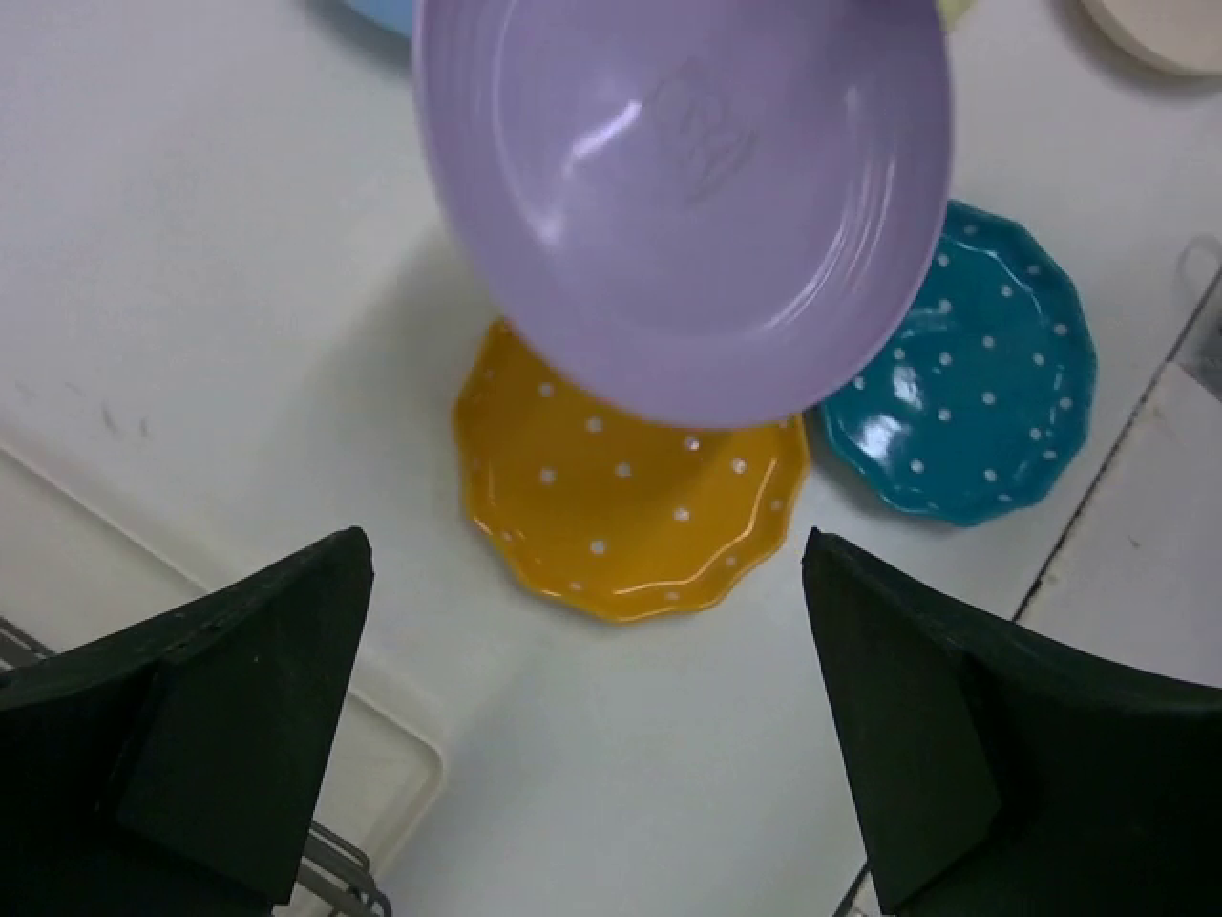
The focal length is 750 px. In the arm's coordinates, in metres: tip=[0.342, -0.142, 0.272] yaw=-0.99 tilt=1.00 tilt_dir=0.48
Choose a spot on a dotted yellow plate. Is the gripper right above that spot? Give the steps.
Dotted yellow plate: at (621, 516)
Where the gripper would land: (529, 550)
Gap right in the picture ≈ 0.051 m
Gap up in the picture ≈ 0.017 m
Picture right, in the arm's axes = (cos(yaw), sin(yaw)) = (cos(-0.99), sin(-0.99)) = (0.549, -0.836)
Picture up, in the arm's axes = (-sin(yaw), cos(yaw)) = (0.836, 0.549)
Move = gap right × picture right + gap up × picture up = 0.051 × (0.549, -0.836) + 0.017 × (0.836, 0.549) = (0.042, -0.033) m
Goal = tip + move = (0.342, -0.142) + (0.042, -0.033) = (0.384, -0.175) m
Length of the move = √(0.042² + (-0.033)²) = 0.053 m
Lined up (within 0.02 m)? 0.053 ≥ 0.02, so no
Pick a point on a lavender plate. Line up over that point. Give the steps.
Lavender plate: at (694, 190)
Where the gripper would land: (529, 550)
Gap right in the picture ≈ 0.047 m
Gap up in the picture ≈ 0.120 m
Picture right, in the arm's axes = (cos(yaw), sin(yaw)) = (cos(-0.99), sin(-0.99)) = (0.549, -0.836)
Picture up, in the arm's axes = (-sin(yaw), cos(yaw)) = (0.836, 0.549)
Move = gap right × picture right + gap up × picture up = 0.047 × (0.549, -0.836) + 0.120 × (0.836, 0.549) = (0.126, 0.027) m
Goal = tip + move = (0.342, -0.142) + (0.126, 0.027) = (0.468, -0.115) m
Length of the move = √(0.126² + 0.027²) = 0.129 m
Already lined up (within 0.02 m)? 0.129 ≥ 0.02, so no
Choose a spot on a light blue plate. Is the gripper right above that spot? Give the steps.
Light blue plate: at (965, 419)
Where the gripper would land: (529, 550)
Gap right in the picture ≈ 0.267 m
Gap up in the picture ≈ 0.076 m
Picture right, in the arm's axes = (cos(yaw), sin(yaw)) = (cos(-0.99), sin(-0.99)) = (0.549, -0.836)
Picture up, in the arm's axes = (-sin(yaw), cos(yaw)) = (0.836, 0.549)
Move = gap right × picture right + gap up × picture up = 0.267 × (0.549, -0.836) + 0.076 × (0.836, 0.549) = (0.210, -0.181) m
Goal = tip + move = (0.342, -0.142) + (0.210, -0.181) = (0.552, -0.323) m
Length of the move = √(0.210² + (-0.181)²) = 0.277 m
Lined up (within 0.02 m)? 0.277 ≥ 0.02, so no
